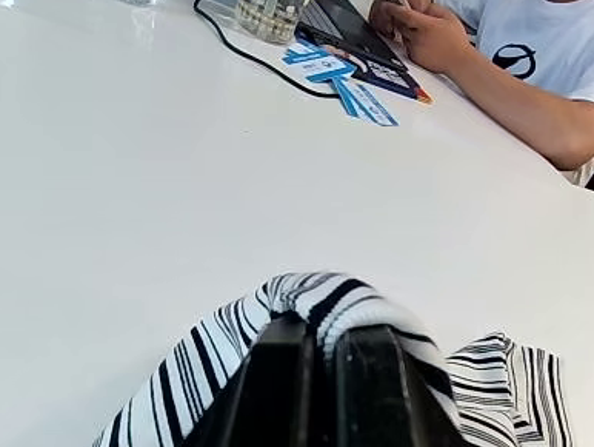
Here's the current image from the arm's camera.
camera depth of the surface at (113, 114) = 36.6 cm
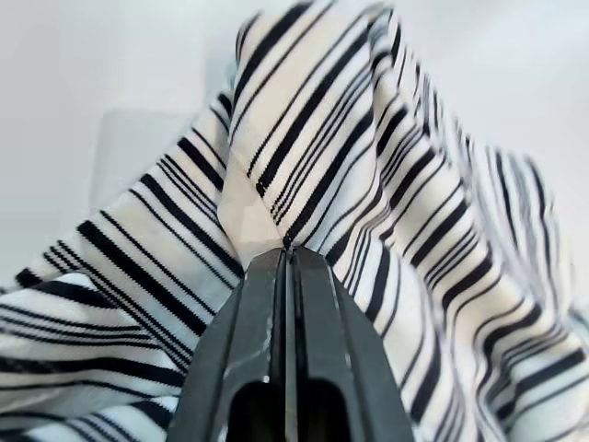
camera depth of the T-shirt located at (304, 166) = 10.2 cm
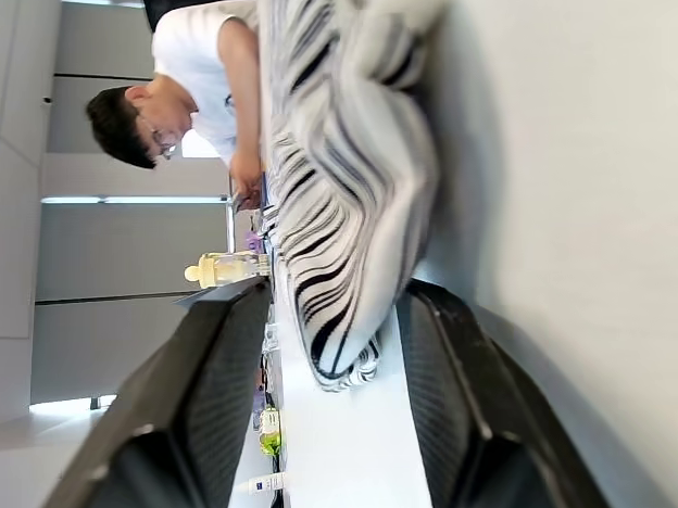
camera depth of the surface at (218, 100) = 98.6 cm
